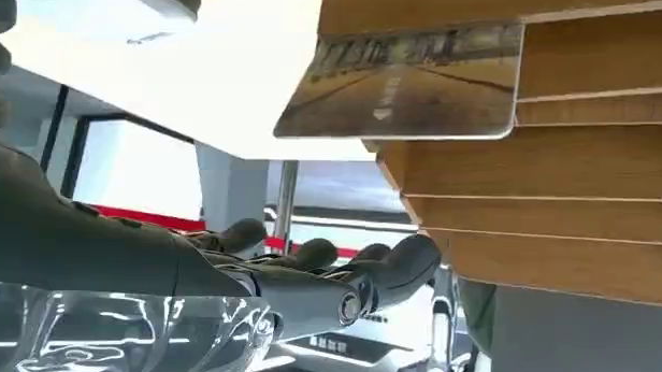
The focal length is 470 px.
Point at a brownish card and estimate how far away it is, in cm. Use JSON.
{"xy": [405, 83], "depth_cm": 11.1}
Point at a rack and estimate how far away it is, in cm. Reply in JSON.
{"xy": [598, 180], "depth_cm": 15.9}
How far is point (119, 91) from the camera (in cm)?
48.8
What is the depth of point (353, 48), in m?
0.13
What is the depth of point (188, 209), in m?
3.81
